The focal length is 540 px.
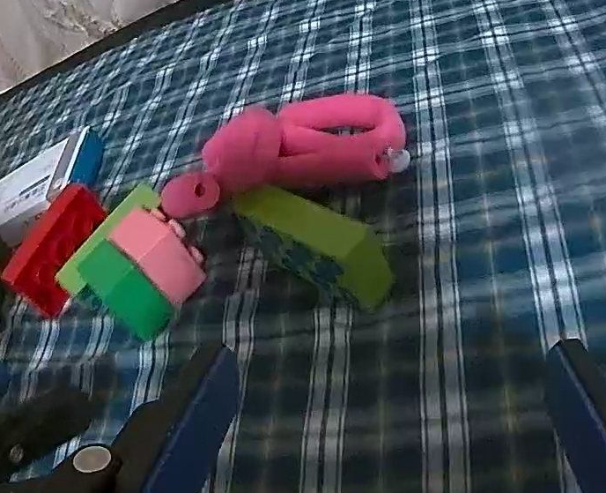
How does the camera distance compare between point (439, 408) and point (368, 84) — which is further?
point (368, 84)

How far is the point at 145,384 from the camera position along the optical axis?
20.8cm

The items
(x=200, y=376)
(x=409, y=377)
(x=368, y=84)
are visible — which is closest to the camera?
(x=200, y=376)

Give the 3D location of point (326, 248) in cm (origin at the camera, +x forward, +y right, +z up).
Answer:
(17.1, 0.7, -0.1)

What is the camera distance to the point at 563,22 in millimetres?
244

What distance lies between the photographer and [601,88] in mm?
205

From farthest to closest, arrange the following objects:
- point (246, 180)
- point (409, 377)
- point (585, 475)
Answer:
1. point (246, 180)
2. point (409, 377)
3. point (585, 475)

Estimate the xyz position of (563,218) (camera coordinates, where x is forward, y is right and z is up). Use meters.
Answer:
(0.174, 0.090, 0.009)

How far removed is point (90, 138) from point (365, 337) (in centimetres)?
24.4

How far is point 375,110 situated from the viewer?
0.728 ft

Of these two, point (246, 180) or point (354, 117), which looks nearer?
point (246, 180)

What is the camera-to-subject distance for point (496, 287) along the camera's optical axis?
0.558 ft

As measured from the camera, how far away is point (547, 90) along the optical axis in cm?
21.8

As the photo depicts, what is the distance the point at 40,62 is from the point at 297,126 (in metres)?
0.46

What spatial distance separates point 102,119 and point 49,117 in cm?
10.6

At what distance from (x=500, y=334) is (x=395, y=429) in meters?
0.04

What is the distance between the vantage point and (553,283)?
16.1cm

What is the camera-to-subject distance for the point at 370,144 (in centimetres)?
21.1

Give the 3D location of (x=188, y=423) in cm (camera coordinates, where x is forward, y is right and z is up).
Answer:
(9.1, -2.1, -3.1)

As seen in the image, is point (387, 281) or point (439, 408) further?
point (387, 281)

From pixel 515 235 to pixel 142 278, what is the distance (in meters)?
0.14

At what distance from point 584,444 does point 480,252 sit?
10.7 cm

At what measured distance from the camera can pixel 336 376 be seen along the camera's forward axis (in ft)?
0.58
